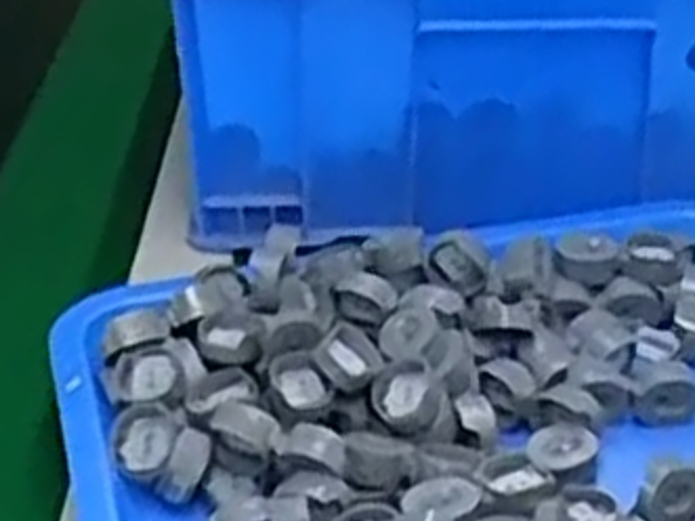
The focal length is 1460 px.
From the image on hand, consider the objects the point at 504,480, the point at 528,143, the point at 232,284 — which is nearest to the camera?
the point at 504,480

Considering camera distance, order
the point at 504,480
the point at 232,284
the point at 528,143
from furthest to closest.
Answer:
the point at 528,143 > the point at 232,284 > the point at 504,480

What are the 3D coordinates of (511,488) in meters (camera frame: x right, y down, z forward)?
(0.061, 0.084, 0.542)

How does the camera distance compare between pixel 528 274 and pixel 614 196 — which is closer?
pixel 528 274

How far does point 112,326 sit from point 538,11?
0.234 meters

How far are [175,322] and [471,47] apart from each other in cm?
19.0

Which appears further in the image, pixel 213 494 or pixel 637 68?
pixel 637 68

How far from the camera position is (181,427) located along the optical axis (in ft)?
1.877

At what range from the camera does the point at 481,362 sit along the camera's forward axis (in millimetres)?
608

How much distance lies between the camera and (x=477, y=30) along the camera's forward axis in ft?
2.174

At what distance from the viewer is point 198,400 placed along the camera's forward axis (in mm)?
590

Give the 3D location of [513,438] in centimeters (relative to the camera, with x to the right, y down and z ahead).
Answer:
(6.9, 7.4, 60.6)

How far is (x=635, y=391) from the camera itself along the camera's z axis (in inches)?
23.63

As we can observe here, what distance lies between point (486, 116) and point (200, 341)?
0.193 m

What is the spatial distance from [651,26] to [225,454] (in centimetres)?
26.9

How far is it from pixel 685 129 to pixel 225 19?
0.227 meters

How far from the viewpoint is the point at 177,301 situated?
0.618 metres

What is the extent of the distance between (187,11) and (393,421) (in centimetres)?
22.1

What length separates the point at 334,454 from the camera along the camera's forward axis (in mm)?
550

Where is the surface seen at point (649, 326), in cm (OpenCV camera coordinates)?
(13.6, 3.0, 65.0)

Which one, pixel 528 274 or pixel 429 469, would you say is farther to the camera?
pixel 528 274

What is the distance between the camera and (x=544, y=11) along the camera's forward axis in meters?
0.651

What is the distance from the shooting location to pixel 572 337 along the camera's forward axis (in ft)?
2.034
